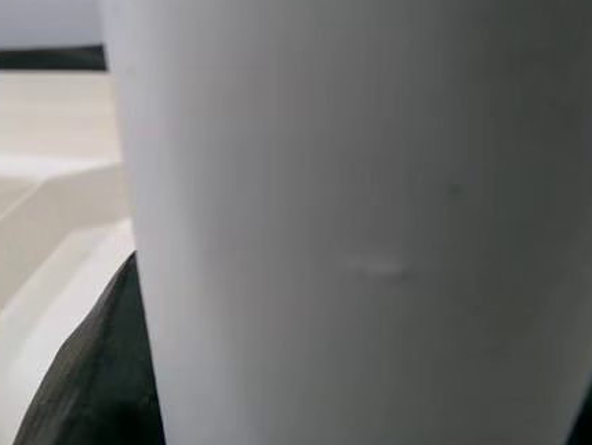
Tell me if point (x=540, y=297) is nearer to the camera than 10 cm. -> Yes
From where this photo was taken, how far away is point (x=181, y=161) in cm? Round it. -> About 5 cm
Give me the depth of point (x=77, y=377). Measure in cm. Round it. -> About 6 cm
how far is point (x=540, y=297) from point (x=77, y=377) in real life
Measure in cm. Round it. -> About 5 cm
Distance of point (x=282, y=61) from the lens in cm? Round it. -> About 4 cm
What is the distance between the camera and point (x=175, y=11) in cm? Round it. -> About 5 cm
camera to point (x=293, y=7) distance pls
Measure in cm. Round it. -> About 4 cm
